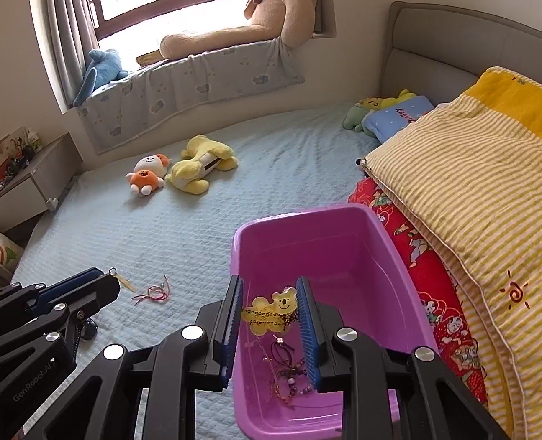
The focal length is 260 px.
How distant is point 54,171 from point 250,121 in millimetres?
1026

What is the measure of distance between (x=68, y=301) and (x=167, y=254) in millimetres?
597

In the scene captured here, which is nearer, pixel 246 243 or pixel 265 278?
pixel 246 243

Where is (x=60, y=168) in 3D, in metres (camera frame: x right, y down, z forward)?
(-1.041, -0.264, 0.944)

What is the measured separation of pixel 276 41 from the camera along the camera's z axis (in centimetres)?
102.2

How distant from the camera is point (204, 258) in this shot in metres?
0.647

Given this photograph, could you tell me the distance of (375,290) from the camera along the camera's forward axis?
0.438 metres

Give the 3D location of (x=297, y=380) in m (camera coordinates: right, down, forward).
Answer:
(0.049, 0.295, 0.405)

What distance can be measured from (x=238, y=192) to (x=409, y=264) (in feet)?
1.973

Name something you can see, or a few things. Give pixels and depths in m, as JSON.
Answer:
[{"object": "red printed cloth", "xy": [414, 250], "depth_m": 0.353}]

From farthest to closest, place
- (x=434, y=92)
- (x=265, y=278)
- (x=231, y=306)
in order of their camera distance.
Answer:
1. (x=434, y=92)
2. (x=265, y=278)
3. (x=231, y=306)

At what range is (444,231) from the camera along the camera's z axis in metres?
0.266

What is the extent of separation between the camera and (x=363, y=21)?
1.002 meters

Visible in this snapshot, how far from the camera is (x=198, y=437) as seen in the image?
0.331 meters

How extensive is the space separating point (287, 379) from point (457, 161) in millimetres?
473

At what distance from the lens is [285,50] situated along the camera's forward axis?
40.87 inches

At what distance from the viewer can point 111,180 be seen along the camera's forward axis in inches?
40.79

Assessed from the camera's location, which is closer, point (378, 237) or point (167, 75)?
point (378, 237)
